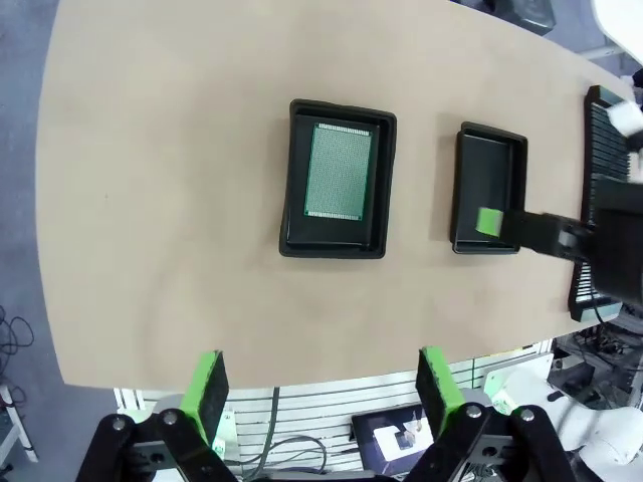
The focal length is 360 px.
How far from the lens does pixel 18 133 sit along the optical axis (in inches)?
39.62

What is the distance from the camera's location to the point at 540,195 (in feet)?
1.823

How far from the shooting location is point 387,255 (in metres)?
0.504

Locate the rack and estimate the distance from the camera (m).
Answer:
(607, 151), 0.563 m

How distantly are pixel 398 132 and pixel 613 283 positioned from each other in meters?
0.345

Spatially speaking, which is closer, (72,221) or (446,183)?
(72,221)

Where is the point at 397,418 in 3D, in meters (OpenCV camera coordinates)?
(0.162, 0.370, 0.705)

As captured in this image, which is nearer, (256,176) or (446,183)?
(256,176)

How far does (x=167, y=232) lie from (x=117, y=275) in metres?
0.092

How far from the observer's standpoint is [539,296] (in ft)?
1.961

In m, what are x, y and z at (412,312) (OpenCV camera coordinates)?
(0.138, 0.102, 0.532)

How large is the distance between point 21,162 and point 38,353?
0.813 meters

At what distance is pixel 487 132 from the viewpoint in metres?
0.477

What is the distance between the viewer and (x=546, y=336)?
24.71 inches

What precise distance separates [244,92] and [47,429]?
1.856 meters

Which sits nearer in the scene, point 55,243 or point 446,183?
point 55,243

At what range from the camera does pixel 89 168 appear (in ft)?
1.266

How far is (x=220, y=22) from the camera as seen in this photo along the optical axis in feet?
1.285
